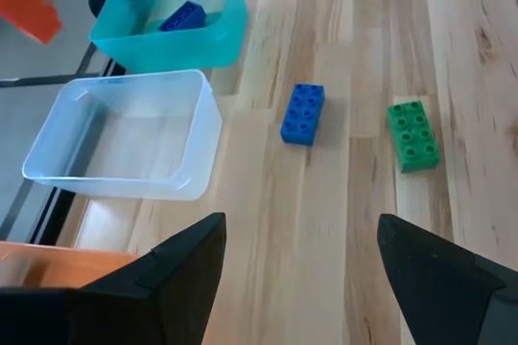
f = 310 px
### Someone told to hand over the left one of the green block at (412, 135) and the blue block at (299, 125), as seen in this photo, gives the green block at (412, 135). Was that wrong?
Yes

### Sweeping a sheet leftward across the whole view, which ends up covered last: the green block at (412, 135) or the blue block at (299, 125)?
The blue block

